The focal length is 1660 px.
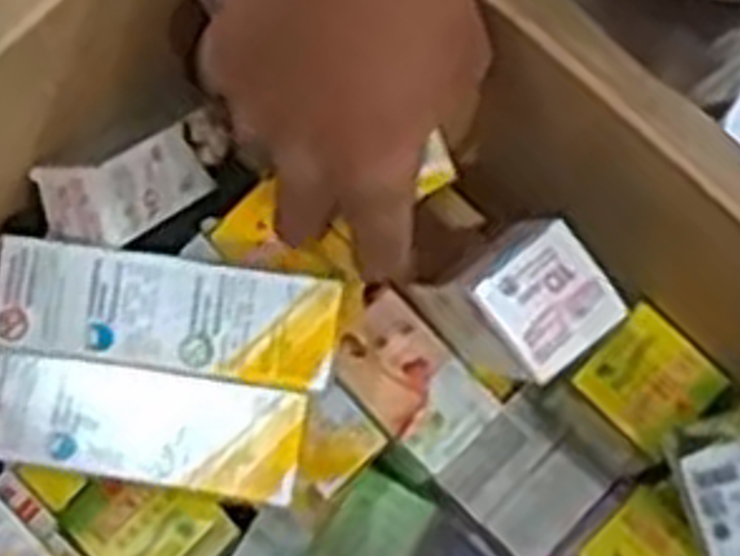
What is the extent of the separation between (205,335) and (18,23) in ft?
0.44

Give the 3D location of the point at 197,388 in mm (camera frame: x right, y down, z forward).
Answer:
(-60, 38, 577)

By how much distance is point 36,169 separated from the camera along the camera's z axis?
0.59m

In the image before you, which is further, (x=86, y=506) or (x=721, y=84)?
(x=721, y=84)

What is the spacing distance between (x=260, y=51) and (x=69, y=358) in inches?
5.87

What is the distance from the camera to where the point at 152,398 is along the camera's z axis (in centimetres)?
57.7

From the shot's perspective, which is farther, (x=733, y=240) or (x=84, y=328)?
(x=84, y=328)

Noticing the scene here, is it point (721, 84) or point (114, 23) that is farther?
point (721, 84)

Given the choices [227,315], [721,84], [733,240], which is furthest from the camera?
[721,84]

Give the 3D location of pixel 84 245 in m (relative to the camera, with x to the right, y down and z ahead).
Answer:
(-0.101, -0.011, 0.583)

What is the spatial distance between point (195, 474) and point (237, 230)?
9.8cm

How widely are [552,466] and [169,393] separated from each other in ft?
0.53

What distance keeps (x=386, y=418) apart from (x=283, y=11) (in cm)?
19.8

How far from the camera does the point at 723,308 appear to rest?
57.5cm

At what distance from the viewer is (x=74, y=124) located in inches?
23.25

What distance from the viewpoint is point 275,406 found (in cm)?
57.4

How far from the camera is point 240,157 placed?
631mm

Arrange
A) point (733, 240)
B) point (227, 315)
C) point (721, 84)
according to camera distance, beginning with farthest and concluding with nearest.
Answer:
point (721, 84)
point (227, 315)
point (733, 240)

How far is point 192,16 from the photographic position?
1.959 feet

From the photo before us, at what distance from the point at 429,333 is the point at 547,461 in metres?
0.07

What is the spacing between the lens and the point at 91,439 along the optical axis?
578 millimetres

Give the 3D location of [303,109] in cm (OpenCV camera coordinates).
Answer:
(-2.0, -5.0, 48.8)

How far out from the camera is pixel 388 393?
618mm
